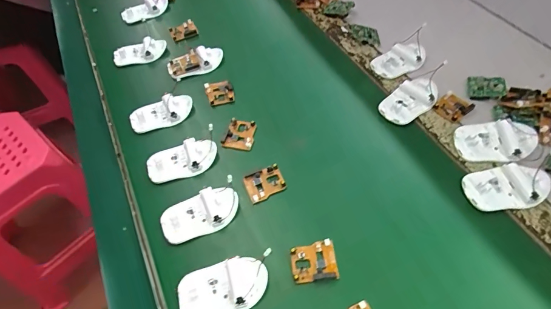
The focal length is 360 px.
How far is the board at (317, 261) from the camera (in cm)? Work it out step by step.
Edge pixels: (290, 267), (336, 258)
Actual span ≈ 5.2 cm
Span in pixels = √((336 - 290)² + (267 - 258)²) = 47 px
Distance from the camera = focal length · actual span / span in pixels = 360 · 5.2 / 47 = 39.8 cm
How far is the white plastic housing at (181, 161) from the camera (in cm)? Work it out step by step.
Edge pixels: (147, 172), (217, 148)
Actual span ≈ 10.4 cm
Span in pixels = √((217 - 147)² + (172 - 148)²) = 74 px
Distance from the camera = focal length · actual span / span in pixels = 360 · 10.4 / 74 = 50.6 cm
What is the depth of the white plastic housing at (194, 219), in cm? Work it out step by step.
Edge pixels: (162, 232), (238, 195)
Actual span ≈ 10.6 cm
Span in pixels = √((238 - 162)² + (232 - 195)²) = 85 px
Distance from the camera = focal length · actual span / span in pixels = 360 · 10.6 / 85 = 44.9 cm
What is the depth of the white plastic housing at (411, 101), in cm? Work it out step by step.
Edge pixels: (385, 118), (434, 82)
Actual span ≈ 9.0 cm
Span in pixels = √((434 - 385)² + (118 - 82)²) = 61 px
Distance from the camera = focal length · actual span / span in pixels = 360 · 9.0 / 61 = 53.1 cm
